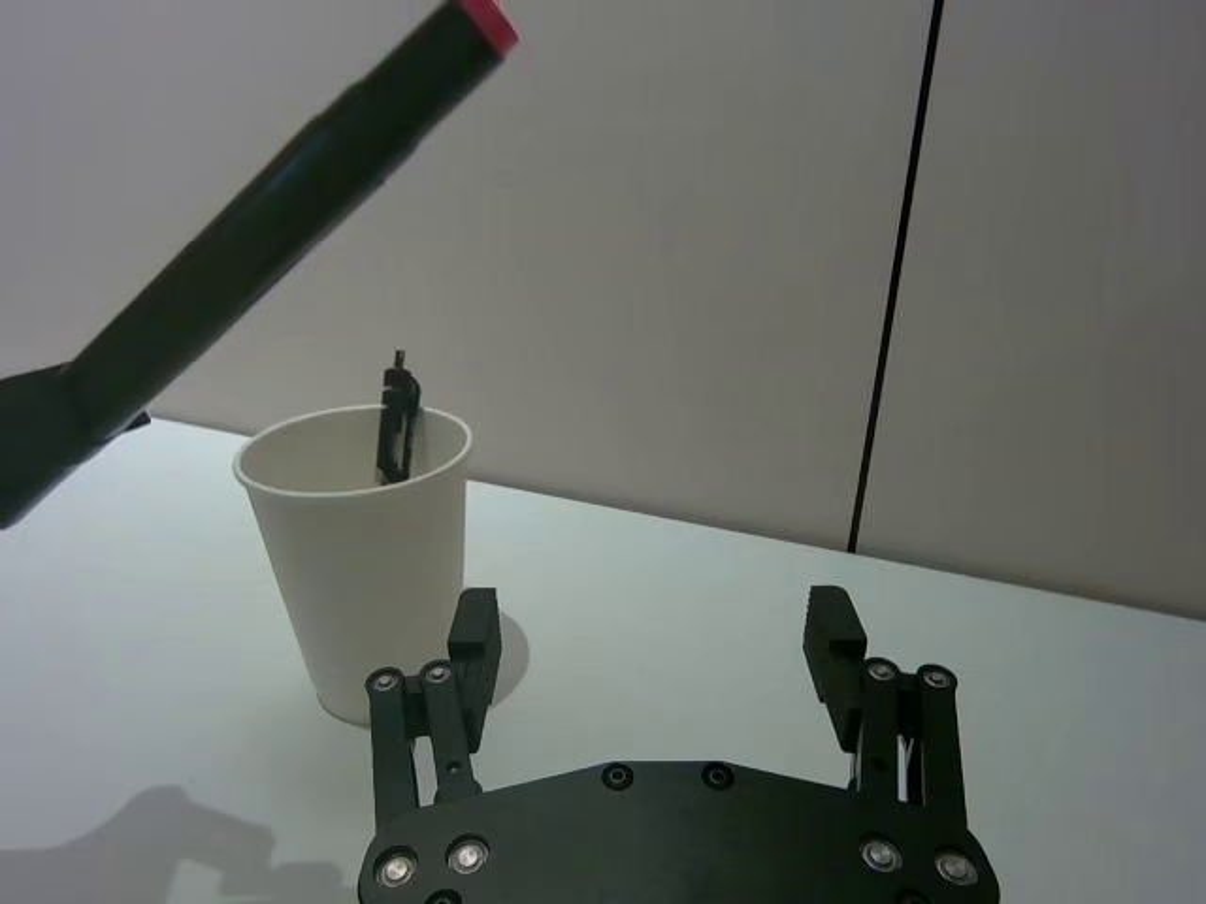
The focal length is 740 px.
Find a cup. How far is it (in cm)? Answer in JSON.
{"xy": [366, 556], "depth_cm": 26.0}
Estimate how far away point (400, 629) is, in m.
0.282
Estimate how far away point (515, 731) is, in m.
0.303
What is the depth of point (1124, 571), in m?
0.389
